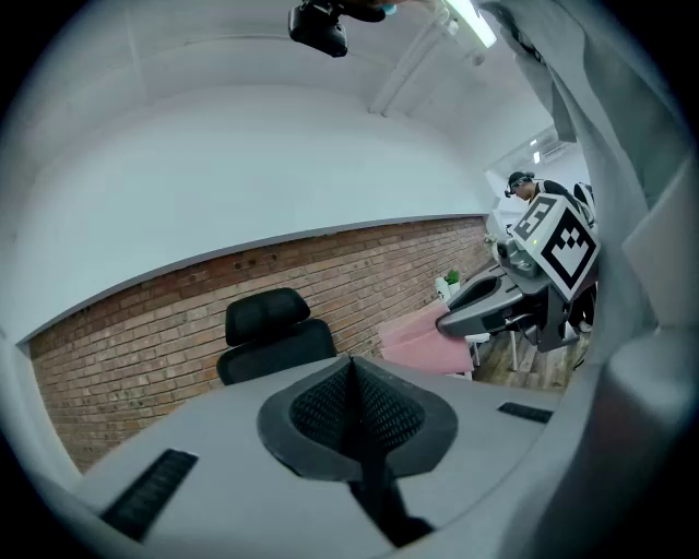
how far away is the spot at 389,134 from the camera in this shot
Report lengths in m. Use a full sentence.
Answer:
From where the picture was taken, the spot at 389,134 is about 1.26 meters away.
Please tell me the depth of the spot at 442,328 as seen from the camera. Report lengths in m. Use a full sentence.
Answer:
The range from the camera to the spot at 442,328 is 0.18 meters.
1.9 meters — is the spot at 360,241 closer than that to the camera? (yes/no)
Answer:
Yes.
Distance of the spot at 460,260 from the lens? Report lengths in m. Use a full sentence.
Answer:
Seen from the camera, the spot at 460,260 lies at a depth of 1.61 meters.
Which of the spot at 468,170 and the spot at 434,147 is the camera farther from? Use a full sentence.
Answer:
Of the spot at 468,170 and the spot at 434,147, the camera is farther from the spot at 468,170.
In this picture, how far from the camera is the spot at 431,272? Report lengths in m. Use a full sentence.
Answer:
In camera coordinates, the spot at 431,272 has a depth of 1.36 meters.
